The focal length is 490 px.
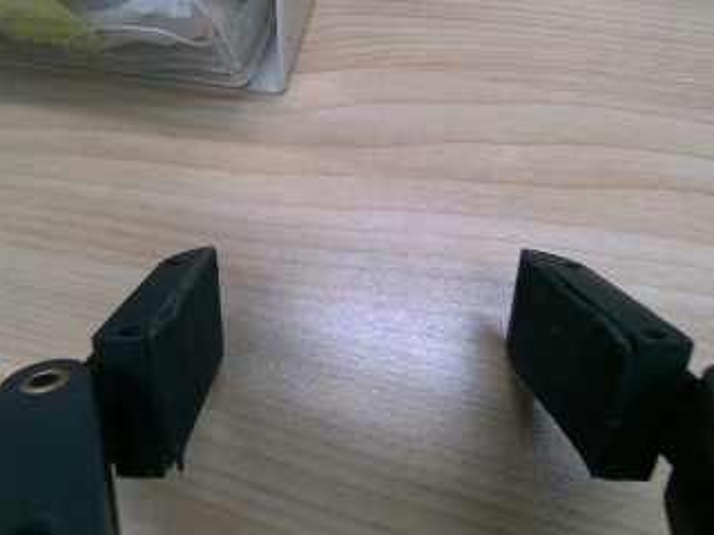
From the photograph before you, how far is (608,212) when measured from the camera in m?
0.128

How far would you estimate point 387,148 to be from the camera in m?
0.135

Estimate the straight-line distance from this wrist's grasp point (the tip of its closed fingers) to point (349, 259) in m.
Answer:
0.010

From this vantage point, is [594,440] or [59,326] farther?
[59,326]

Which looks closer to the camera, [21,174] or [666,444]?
[666,444]

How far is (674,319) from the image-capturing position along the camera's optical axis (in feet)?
0.373

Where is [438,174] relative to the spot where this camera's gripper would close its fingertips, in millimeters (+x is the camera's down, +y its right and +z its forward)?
(-31, 20, 18)

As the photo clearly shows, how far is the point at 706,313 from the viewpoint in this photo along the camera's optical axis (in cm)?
11.4

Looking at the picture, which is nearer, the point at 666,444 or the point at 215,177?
the point at 666,444

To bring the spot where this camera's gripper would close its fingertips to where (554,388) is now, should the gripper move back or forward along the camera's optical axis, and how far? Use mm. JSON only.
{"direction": "back", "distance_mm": 32}

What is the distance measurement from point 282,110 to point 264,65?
15mm

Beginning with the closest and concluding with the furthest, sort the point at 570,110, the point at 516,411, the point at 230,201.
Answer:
1. the point at 516,411
2. the point at 230,201
3. the point at 570,110

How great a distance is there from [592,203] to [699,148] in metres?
0.041

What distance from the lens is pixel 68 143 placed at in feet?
0.424

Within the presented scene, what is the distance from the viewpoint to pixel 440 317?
111mm

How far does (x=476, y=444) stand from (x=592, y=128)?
98mm

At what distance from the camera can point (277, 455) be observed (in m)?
0.093

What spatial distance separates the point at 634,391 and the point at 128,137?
5.15 inches

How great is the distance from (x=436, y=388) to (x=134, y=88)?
0.396 feet

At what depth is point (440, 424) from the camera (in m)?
0.098

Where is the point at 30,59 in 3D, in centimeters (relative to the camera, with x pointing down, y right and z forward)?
(-6.3, -9.9, 14.0)

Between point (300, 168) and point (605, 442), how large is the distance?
0.307ft

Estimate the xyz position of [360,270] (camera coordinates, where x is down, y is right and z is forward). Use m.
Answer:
(0.001, 0.001, 0.115)

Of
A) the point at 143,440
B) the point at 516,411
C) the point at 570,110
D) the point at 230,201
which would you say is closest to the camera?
the point at 143,440

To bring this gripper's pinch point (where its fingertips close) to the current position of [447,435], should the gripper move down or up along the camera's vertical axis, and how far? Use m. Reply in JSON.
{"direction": "down", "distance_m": 0.027}

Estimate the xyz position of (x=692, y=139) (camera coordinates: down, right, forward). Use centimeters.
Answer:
(-3.6, 9.5, 14.3)

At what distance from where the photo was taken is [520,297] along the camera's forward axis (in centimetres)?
9.1
